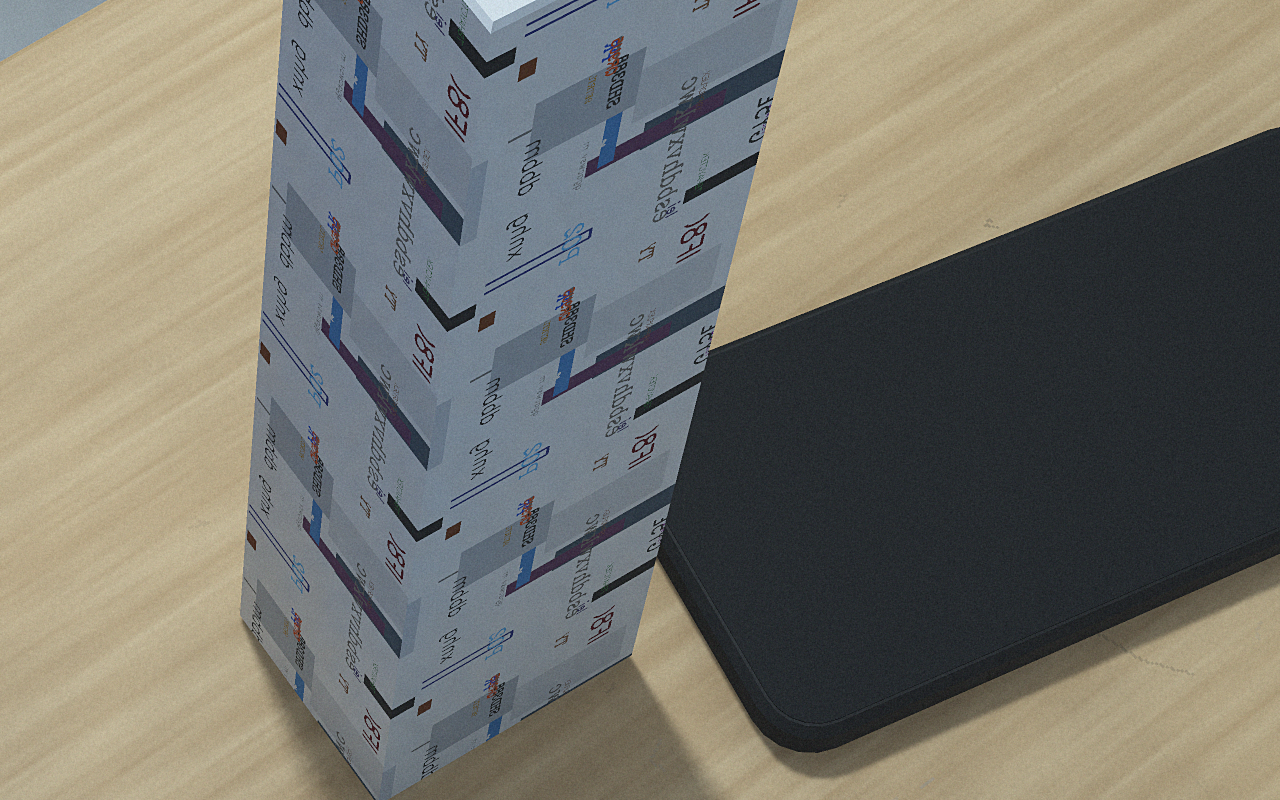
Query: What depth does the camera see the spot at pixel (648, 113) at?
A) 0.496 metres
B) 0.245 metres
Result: A
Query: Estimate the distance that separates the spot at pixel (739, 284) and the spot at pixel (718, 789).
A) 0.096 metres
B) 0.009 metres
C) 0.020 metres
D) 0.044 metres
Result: A
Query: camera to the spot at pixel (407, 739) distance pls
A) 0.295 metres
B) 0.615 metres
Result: B
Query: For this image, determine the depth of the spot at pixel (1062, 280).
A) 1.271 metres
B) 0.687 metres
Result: B
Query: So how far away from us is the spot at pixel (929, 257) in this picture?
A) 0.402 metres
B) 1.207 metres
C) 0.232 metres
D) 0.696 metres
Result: D
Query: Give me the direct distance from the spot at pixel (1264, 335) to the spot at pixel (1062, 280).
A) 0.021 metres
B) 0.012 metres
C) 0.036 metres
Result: C
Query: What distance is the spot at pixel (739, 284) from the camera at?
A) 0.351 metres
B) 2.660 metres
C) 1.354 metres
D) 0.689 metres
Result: D
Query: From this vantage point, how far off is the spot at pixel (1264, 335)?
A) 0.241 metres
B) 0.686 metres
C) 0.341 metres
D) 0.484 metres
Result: B
